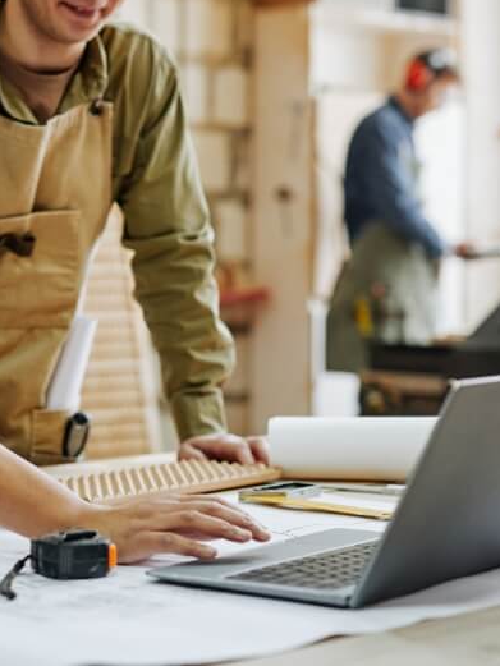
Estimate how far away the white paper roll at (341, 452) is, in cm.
170.9
